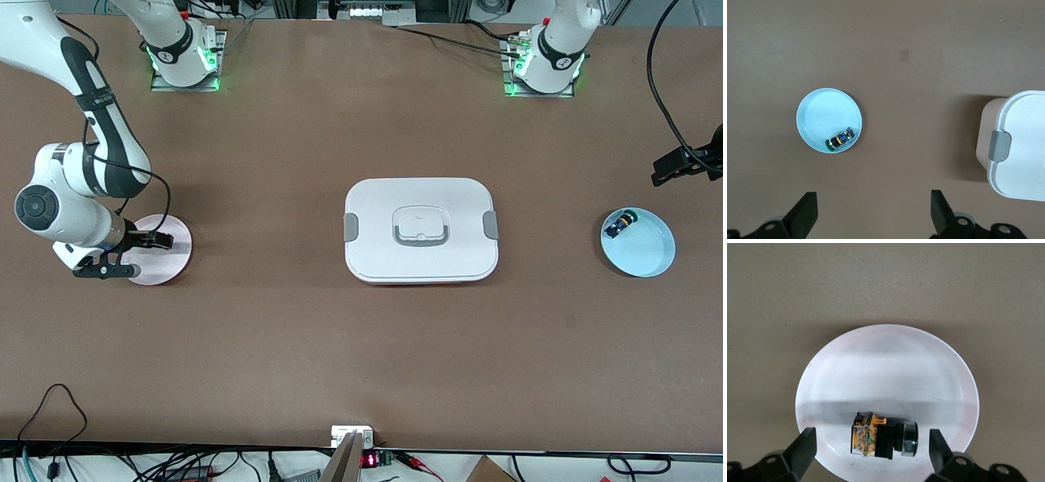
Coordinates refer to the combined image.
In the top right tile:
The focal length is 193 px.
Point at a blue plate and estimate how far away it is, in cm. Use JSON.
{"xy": [821, 114], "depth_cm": 54.8}
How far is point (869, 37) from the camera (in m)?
0.508
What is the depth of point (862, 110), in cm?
54.4
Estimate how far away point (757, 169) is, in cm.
58.6
